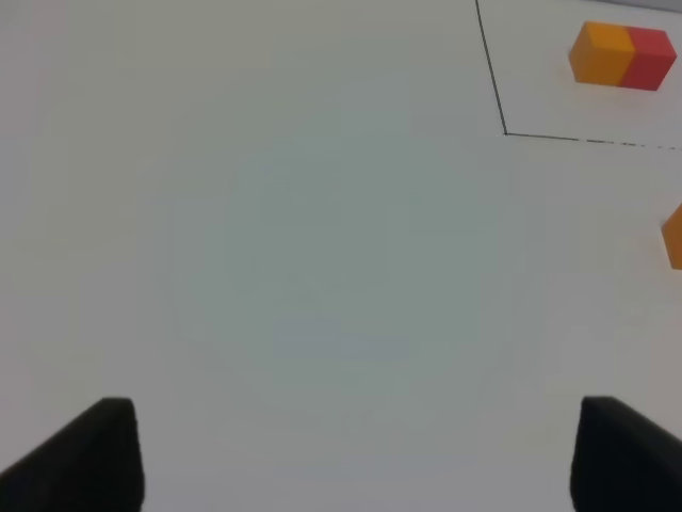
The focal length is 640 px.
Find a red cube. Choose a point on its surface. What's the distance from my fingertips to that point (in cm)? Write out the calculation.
Where the fingertips would meet: at (364, 417), depth ≈ 12.4 cm
Red cube: at (654, 58), depth ≈ 58.1 cm
Ahead = object depth − fingertip depth = 58.1 − 12.4 = 45.7 cm
Right of the fingertips ≈ 27.1 cm
Down from the fingertips ≈ -21.0 cm
Distance = √(ahead² + right² + down²) = √(45.7² + 27.1² + (-21.0)²) = 57.1 cm
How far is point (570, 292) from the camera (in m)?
0.444
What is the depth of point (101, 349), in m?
0.373
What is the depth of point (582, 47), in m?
0.598
